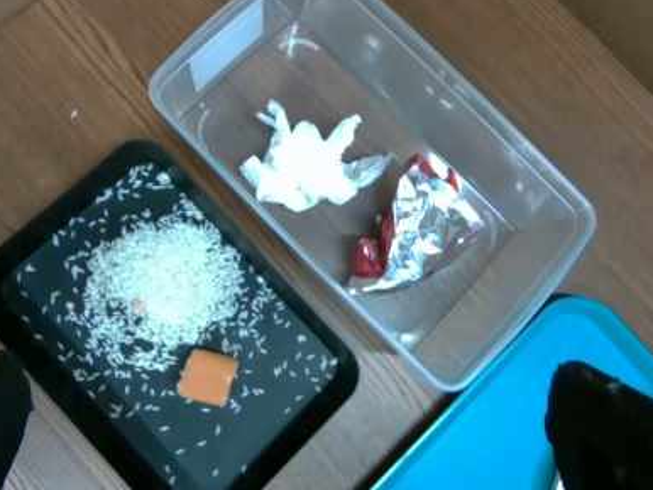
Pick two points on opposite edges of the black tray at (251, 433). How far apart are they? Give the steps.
Real size ≈ 19.8 cm
Edge pixels: (72, 419), (257, 250)
Size in pixels = √((257 − 72)² + (419 − 250)²) = 251 px
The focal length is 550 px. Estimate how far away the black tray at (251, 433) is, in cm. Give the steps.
Distance = focal length × real size / size in pixels = 550 × 19.8 / 251 = 43.4 cm
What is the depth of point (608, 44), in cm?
56.2
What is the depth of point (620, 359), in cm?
49.5
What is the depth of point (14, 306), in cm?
44.7
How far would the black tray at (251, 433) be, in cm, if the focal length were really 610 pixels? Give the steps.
Distance = focal length × real size / size in pixels = 610 × 19.8 / 251 = 48.1 cm
